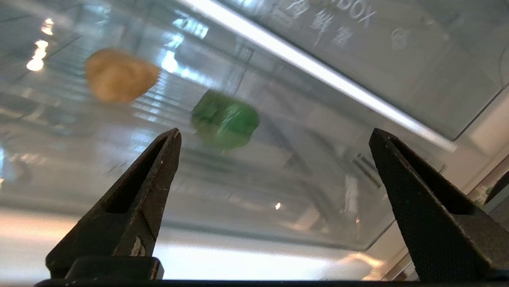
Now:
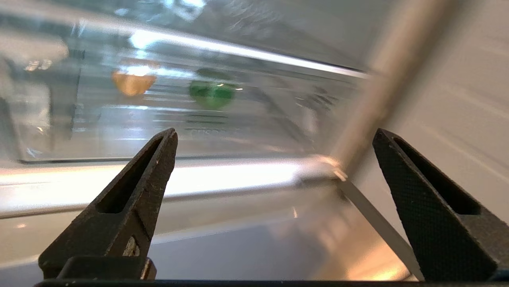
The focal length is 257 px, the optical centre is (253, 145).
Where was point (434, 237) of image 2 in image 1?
on the gripper
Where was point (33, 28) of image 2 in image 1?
out of view
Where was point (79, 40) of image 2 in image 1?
out of view
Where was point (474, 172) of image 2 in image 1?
out of view
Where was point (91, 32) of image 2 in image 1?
out of view
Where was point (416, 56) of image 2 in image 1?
out of view
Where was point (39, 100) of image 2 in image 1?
out of view
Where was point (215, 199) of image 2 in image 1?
out of view
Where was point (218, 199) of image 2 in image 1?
out of view
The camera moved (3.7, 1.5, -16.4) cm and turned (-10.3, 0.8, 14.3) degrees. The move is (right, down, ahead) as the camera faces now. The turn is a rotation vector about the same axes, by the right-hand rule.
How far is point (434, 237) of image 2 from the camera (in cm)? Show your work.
Same point in image 1: it moves with the camera, so can't triangulate
Depth by eye ≈ 8.1 cm
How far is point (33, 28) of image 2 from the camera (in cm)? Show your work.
Same point in image 1: out of view, so can't triangulate
Depth by eye ≈ 22.5 cm
